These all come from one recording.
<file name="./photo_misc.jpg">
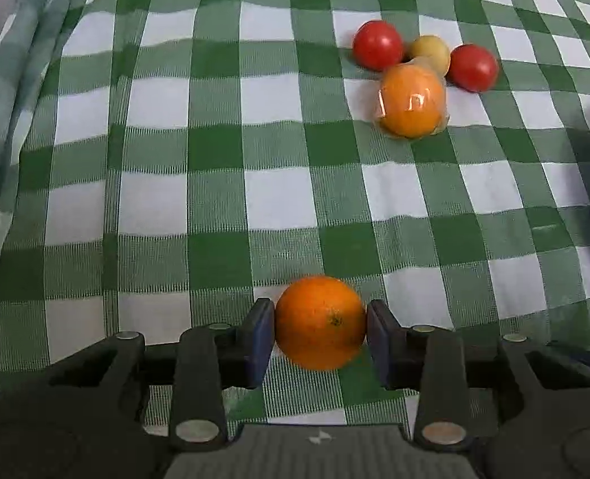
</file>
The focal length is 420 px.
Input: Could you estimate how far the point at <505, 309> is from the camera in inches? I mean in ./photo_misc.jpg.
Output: 8 in
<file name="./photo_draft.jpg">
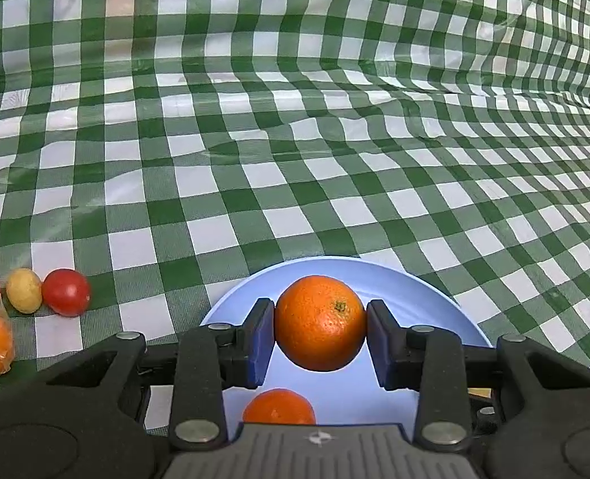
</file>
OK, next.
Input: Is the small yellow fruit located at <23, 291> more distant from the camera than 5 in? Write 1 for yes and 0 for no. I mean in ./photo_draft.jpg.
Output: 1
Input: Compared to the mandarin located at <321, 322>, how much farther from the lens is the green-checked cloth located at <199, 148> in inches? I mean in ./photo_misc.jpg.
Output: 3 in
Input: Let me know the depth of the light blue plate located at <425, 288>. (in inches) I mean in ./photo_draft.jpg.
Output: 11 in
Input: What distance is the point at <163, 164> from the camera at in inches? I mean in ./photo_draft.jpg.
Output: 14 in
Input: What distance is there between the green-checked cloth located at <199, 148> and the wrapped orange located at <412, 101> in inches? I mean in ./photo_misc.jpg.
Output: 4 in
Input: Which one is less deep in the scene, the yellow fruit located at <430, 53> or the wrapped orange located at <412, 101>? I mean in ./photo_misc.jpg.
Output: the wrapped orange
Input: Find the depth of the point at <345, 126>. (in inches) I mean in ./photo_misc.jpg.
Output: 9 in
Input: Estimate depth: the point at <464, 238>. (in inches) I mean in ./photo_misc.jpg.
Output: 8 in
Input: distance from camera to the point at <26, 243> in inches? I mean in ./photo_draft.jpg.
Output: 10 in
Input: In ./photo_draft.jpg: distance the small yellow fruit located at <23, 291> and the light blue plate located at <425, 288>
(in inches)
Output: 11 in
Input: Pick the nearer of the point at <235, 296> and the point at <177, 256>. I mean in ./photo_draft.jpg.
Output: the point at <235, 296>
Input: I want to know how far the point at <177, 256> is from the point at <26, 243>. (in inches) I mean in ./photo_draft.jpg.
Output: 5 in
